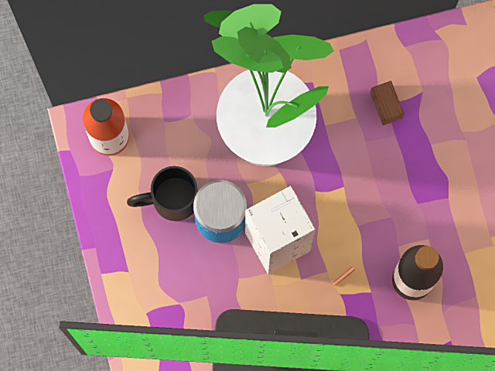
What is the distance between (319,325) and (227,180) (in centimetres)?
24.9

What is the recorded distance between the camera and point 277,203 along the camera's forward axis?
8.914 ft

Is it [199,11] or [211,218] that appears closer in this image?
[211,218]

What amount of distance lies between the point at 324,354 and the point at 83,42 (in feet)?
2.543

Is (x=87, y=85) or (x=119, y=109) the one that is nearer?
(x=119, y=109)

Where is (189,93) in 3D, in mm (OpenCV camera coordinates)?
(-85, -133, 2954)

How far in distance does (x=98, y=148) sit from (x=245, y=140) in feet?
0.734

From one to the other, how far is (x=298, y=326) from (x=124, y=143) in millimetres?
361

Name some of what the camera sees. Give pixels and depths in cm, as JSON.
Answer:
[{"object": "mug", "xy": [169, 194], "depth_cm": 292.4}]

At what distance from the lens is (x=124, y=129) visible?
9.332ft

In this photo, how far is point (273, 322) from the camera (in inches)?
113.62

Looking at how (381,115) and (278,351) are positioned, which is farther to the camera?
(381,115)

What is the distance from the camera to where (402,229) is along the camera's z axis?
292.0 centimetres

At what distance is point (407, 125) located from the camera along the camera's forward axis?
2.947 meters

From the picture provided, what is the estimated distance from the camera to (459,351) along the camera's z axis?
2408 mm

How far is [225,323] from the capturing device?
2886 millimetres

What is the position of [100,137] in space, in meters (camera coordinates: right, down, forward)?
(-0.203, -0.066, 2.810)

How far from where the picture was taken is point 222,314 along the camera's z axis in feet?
9.474
